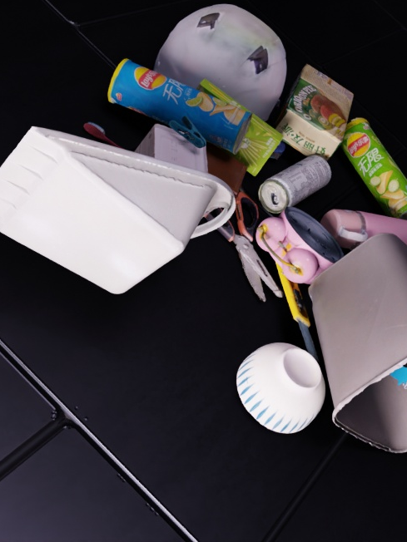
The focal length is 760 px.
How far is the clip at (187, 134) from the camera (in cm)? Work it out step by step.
Opposite edges: (170, 120), (205, 146)
Physical size across the view ≈ 5.7 cm
Size in the image = √((205 − 170)² + (146 − 120)²) = 44 px
Depth = focal length × physical size / size in the image = 760 × 5.7 / 44 = 98.5 cm
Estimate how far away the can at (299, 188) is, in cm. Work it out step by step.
Opposite edges: (260, 203), (328, 165)
Physical size across the view ≈ 12.9 cm
Size in the image = √((328 − 260)² + (203 − 165)²) = 78 px
Depth = focal length × physical size / size in the image = 760 × 12.9 / 78 = 125.7 cm
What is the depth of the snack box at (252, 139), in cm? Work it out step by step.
Opposite edges: (199, 86), (278, 145)
Physical size across the view ≈ 16.0 cm
Size in the image = √((278 − 199)² + (145 − 86)²) = 99 px
Depth = focal length × physical size / size in the image = 760 × 16.0 / 99 = 122.8 cm
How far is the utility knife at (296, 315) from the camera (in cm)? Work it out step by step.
Opposite edges: (280, 266), (310, 353)
Physical size across the view ≈ 13.0 cm
Size in the image = √((310 − 280)² + (353 − 266)²) = 92 px
Depth = focal length × physical size / size in the image = 760 × 13.0 / 92 = 107.4 cm
